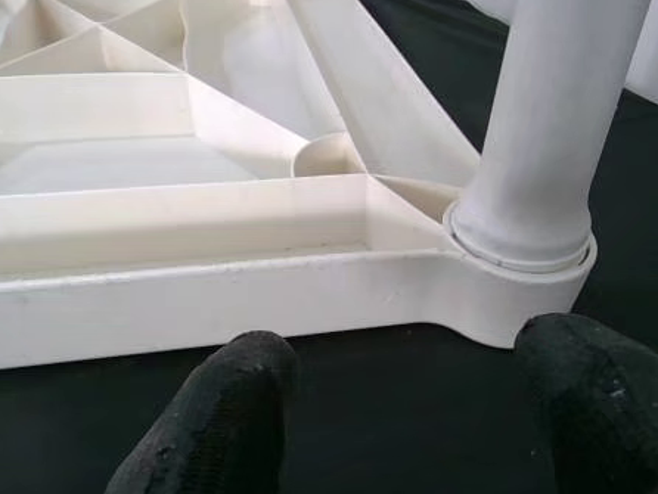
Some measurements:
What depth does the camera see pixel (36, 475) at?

roughly 170 mm

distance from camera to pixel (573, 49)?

roughly 153 mm

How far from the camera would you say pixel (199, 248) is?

roughly 227 mm

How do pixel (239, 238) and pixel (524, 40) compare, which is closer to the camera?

pixel (524, 40)

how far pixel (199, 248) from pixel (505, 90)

roughly 122 mm

